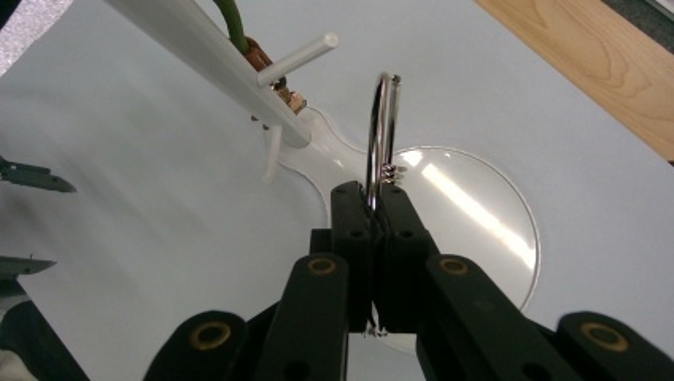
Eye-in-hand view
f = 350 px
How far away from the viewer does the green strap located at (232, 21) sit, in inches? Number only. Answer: 5.9
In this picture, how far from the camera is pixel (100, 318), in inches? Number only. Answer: 13.2
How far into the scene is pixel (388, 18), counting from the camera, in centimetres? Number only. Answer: 31.0
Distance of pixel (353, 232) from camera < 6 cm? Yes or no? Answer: no
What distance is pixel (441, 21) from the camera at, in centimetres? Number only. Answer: 30.4
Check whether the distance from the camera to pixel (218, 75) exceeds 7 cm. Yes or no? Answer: yes
